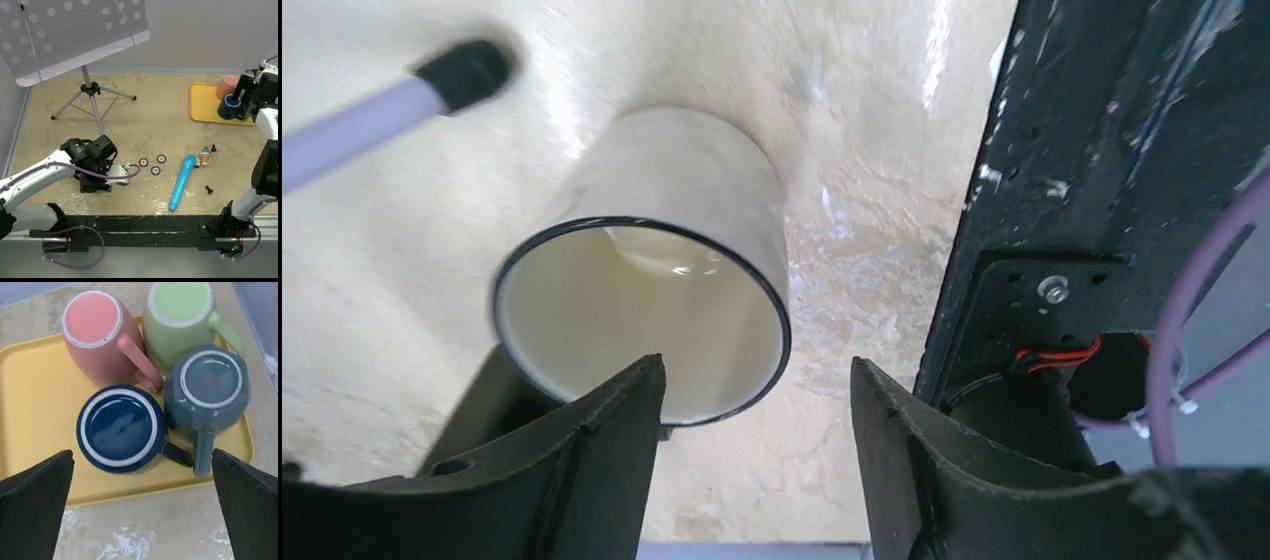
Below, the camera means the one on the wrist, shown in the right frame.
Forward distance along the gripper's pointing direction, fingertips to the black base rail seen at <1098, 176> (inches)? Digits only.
3.5
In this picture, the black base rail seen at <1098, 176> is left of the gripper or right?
right
